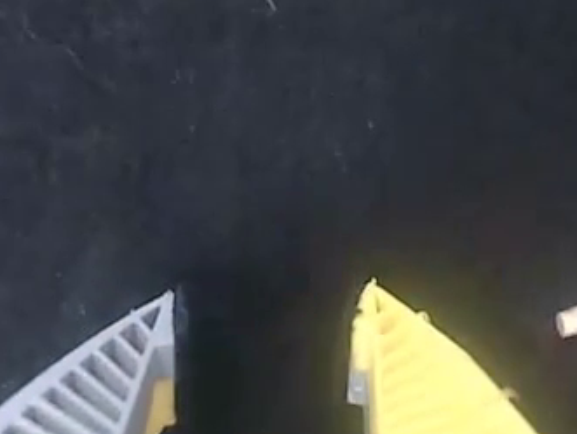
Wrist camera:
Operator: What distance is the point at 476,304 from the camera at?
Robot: 5.3 in.
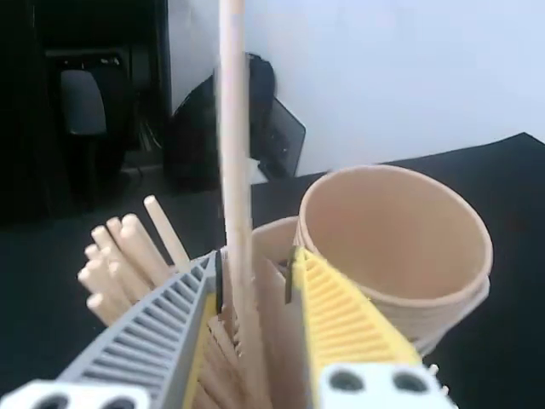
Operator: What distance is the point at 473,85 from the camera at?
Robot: 26.1 in.
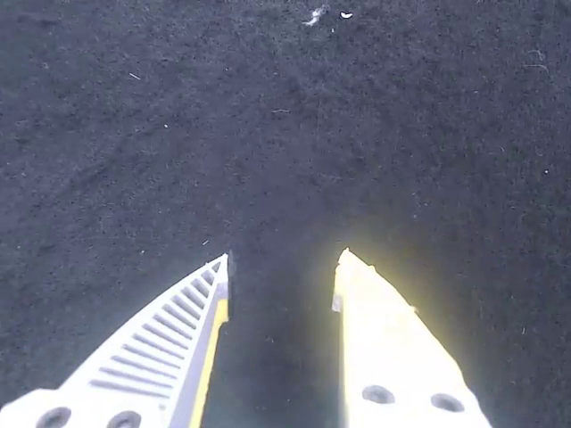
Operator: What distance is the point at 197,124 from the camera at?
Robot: 7.0 in.
